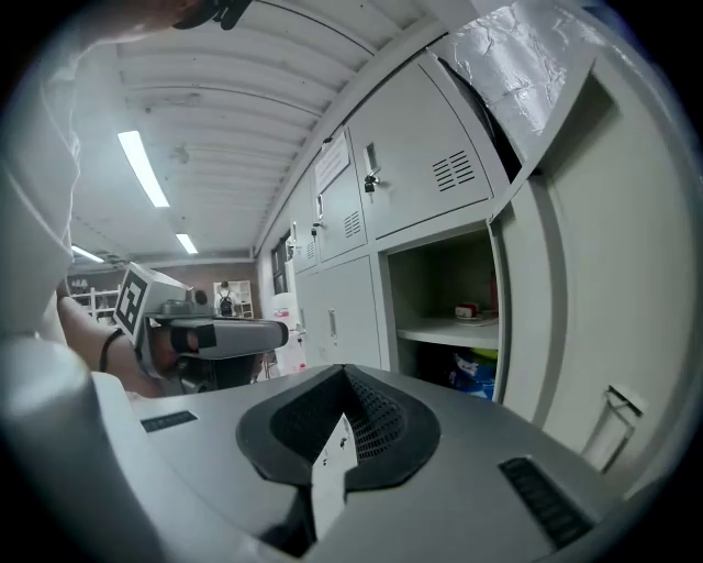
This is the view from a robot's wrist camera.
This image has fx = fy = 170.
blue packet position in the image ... (477, 375)
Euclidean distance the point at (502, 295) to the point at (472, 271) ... 39.5 centimetres
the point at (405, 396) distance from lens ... 6.9 centimetres
